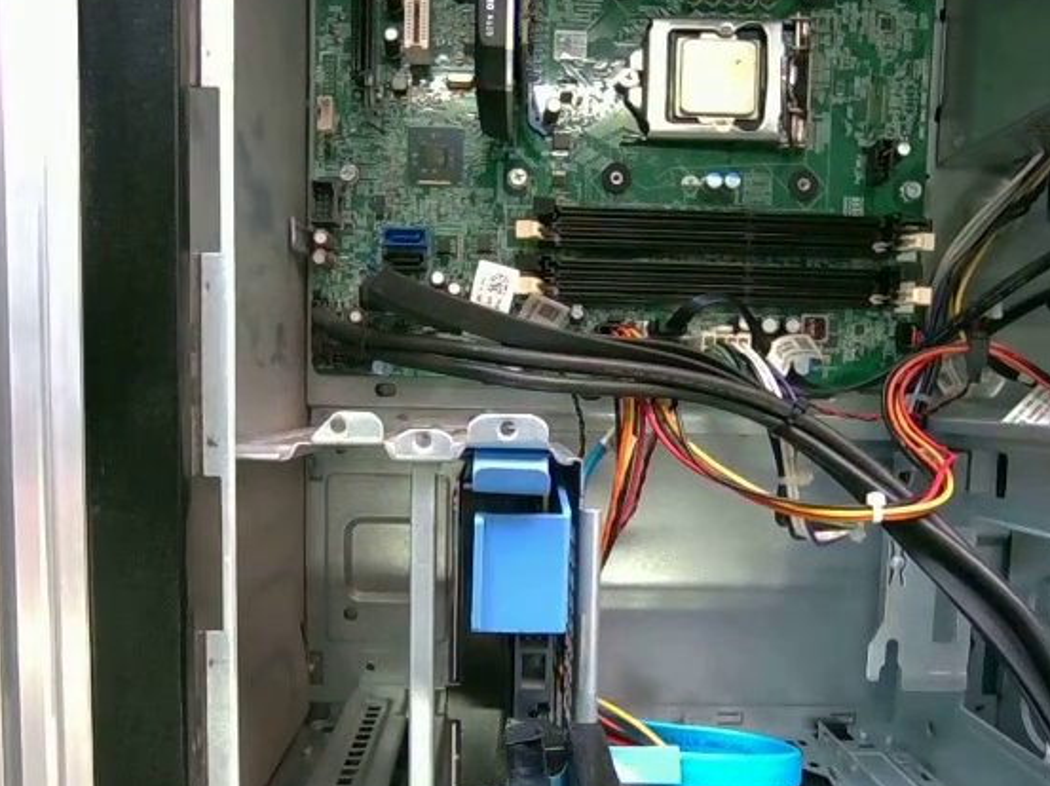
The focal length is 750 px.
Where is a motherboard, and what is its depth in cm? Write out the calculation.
Pixel: (568, 158)
Edges: (312, 182), (923, 187)
Size in pixels = sqrt((923 - 312)^2 + (187 - 182)^2) = 611 px
True size: about 24.1 cm
Distance from the camera = focal length * true size / size in pixels = 750 * 24.1 / 611 = 29.6 cm
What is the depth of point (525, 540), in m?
0.162
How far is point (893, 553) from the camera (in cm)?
26.5
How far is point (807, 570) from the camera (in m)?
0.326
